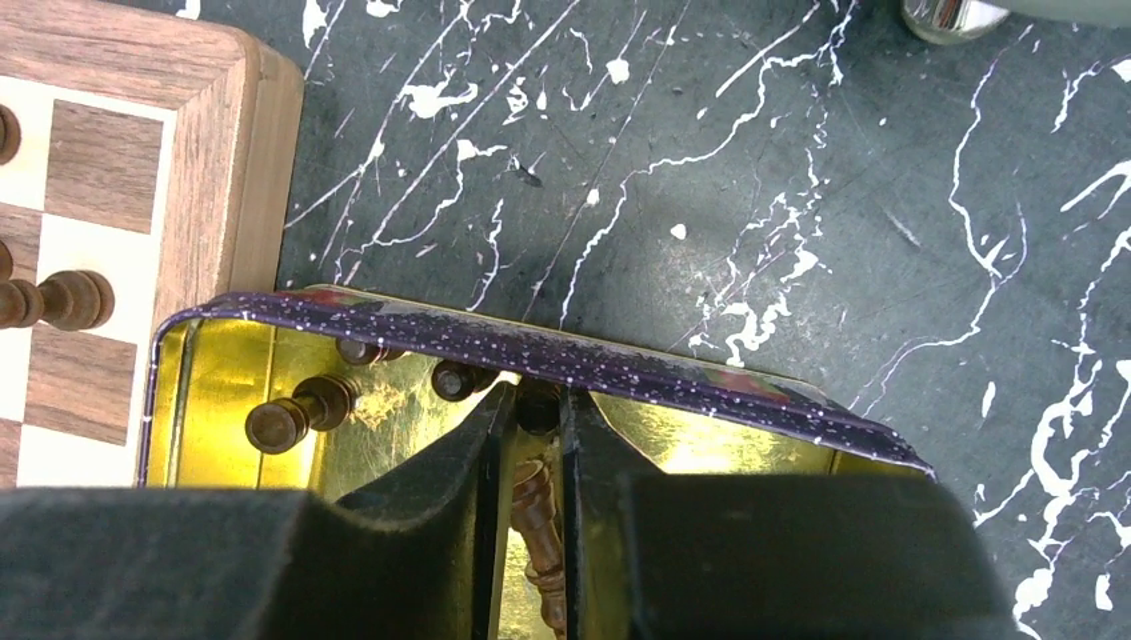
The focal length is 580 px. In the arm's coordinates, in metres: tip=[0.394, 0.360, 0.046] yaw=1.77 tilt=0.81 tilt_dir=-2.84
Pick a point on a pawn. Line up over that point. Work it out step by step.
Pawn: pixel (68, 300)
Spot straight below the gripper: (536, 394)
Error right in the image ≈ -0.118 m
Error up in the image ≈ 0.024 m
Image right, in the arm's axes = (cos(yaw), sin(yaw)) = (cos(1.77), sin(1.77)) = (-0.198, 0.980)
Image up, in the arm's axes = (-sin(yaw), cos(yaw)) = (-0.980, -0.198)
Move = error right × image right + error up × image up = -0.118 × (-0.198, 0.980) + 0.024 × (-0.980, -0.198) = (0.000, -0.120) m
New position = tip + move = (0.394, 0.360) + (0.000, -0.120) = (0.394, 0.240) m
Distance to move = √(0.000² + (-0.120)²) = 0.120 m
Lined up already (within 0.02 m)? 0.120 ≥ 0.02, so no
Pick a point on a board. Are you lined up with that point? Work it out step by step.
Board: pixel (155, 119)
Spot straight below the gripper: (536, 394)
Error right in the image ≈ -0.099 m
Error up in the image ≈ 0.071 m
Image right, in the arm's axes = (cos(yaw), sin(yaw)) = (cos(1.77), sin(1.77)) = (-0.198, 0.980)
Image up, in the arm's axes = (-sin(yaw), cos(yaw)) = (-0.980, -0.198)
Move = error right × image right + error up × image up = -0.099 × (-0.198, 0.980) + 0.071 × (-0.980, -0.198) = (-0.050, -0.111) m
New position = tip + move = (0.394, 0.360) + (-0.050, -0.111) = (0.344, 0.249) m
Distance to move = √((-0.050)² + (-0.111)²) = 0.122 m
Lined up (within 0.02 m)? 0.122 ≥ 0.02, so no
